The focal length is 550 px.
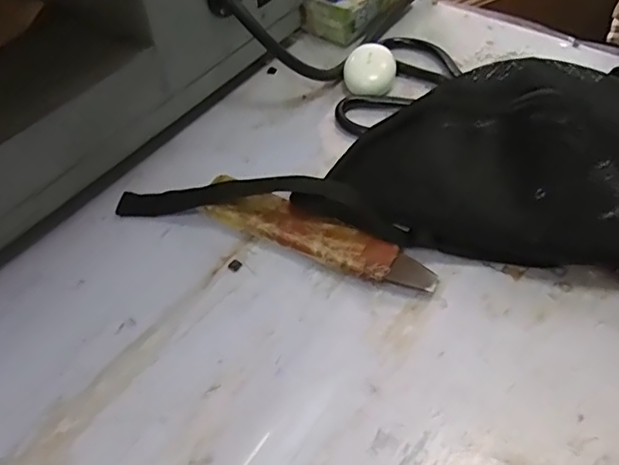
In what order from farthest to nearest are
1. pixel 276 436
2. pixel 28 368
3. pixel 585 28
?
1. pixel 585 28
2. pixel 28 368
3. pixel 276 436

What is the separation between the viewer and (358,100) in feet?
1.582

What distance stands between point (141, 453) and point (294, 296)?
0.132 meters

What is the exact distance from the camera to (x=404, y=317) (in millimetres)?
356

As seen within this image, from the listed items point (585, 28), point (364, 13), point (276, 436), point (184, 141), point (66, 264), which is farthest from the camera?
point (585, 28)

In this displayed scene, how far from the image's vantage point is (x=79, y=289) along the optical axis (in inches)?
15.27

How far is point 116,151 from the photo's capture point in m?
0.453

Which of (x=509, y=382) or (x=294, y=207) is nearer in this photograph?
(x=509, y=382)

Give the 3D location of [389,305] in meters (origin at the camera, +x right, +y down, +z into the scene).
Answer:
(0.053, 0.048, 0.362)

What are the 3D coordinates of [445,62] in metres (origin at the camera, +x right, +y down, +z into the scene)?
(0.129, -0.161, 0.517)

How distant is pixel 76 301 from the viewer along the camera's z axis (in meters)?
0.381

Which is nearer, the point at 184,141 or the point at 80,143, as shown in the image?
the point at 80,143

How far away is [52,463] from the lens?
311 mm

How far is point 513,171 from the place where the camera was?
1.214ft

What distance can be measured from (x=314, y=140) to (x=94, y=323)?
9.06 inches

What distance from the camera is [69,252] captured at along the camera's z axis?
407 mm

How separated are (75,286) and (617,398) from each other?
35.8cm

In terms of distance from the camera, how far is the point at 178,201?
0.426m

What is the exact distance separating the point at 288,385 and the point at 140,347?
0.328 feet

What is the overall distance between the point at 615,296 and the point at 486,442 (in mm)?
138

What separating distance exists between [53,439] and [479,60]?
477 mm

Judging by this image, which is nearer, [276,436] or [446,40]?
[276,436]

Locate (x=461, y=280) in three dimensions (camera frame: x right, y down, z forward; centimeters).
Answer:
(10.4, 3.3, 37.1)
